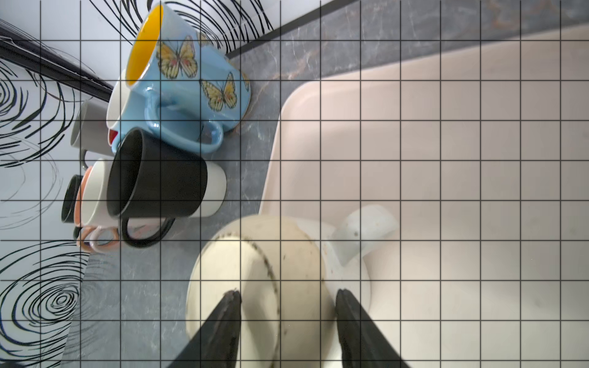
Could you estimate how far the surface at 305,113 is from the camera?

The camera depth at the surface at 305,113 is 212 mm.

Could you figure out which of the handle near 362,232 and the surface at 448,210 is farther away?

Between the surface at 448,210 and the handle near 362,232, the one that lies farther from the camera is the surface at 448,210.

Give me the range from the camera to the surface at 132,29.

The depth of the surface at 132,29 is 380 mm.

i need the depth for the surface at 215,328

The estimated depth of the surface at 215,328 from the camera is 68 mm.

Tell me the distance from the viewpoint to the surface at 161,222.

The surface at 161,222 sits 260 mm from the camera.

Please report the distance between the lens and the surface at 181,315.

The camera depth at the surface at 181,315 is 273 mm.

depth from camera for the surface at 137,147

The surface at 137,147 is at a depth of 232 mm.

